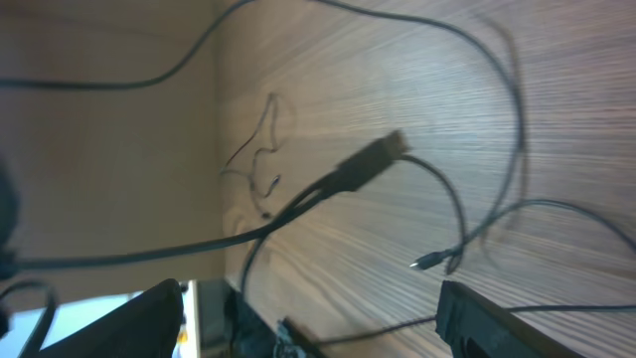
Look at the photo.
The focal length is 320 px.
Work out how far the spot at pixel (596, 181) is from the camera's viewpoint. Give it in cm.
About 21.4 cm.
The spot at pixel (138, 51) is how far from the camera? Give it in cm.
About 81.2 cm.
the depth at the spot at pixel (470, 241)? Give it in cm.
About 29.4 cm.
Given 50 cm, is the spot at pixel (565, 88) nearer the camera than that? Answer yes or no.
Yes.
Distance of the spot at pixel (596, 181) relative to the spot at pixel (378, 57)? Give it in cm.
About 24.5 cm.
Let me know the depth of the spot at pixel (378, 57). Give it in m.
About 0.375 m.
